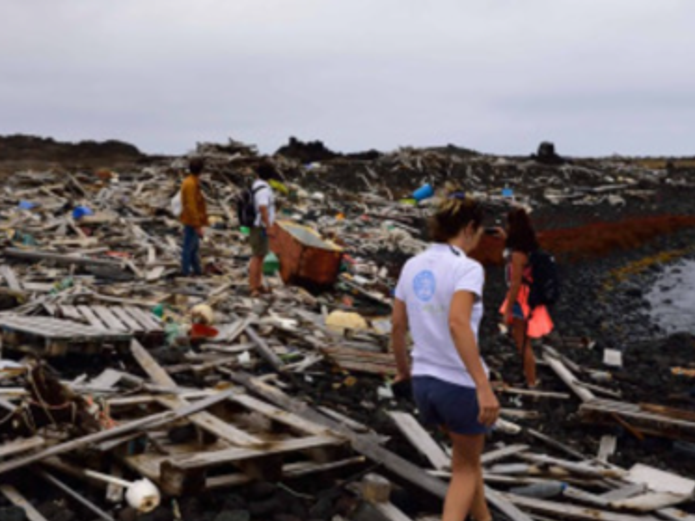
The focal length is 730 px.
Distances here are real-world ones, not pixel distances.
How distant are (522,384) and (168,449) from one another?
18.4ft

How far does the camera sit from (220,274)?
13.7 m

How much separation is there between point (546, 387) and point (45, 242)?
10336 mm

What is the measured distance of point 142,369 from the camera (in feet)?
25.3

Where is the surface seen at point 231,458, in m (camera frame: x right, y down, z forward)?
(-0.82, 1.42, 5.19)

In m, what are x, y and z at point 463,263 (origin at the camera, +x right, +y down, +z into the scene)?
(0.64, 0.02, 4.04)

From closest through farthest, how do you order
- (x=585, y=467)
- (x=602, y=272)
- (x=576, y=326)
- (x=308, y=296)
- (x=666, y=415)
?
(x=585, y=467), (x=666, y=415), (x=308, y=296), (x=576, y=326), (x=602, y=272)

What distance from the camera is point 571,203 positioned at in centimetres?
3486

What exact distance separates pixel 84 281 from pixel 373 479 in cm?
780

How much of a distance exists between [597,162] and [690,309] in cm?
3825

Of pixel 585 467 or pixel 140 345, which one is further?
pixel 140 345

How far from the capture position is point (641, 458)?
295 inches

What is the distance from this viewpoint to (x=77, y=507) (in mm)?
4896

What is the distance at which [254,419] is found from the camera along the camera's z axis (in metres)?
6.39

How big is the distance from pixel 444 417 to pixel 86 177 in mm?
22531

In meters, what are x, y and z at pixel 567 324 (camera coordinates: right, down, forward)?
(4.47, 1.31, 14.69)

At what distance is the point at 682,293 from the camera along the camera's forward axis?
20432 mm

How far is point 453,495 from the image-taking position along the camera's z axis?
4.34 meters

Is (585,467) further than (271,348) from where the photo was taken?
No

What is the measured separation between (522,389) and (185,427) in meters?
4.90

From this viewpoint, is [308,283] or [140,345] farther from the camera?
[308,283]

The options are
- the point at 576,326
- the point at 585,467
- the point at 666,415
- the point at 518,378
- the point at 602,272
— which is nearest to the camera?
the point at 585,467

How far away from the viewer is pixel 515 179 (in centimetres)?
3887
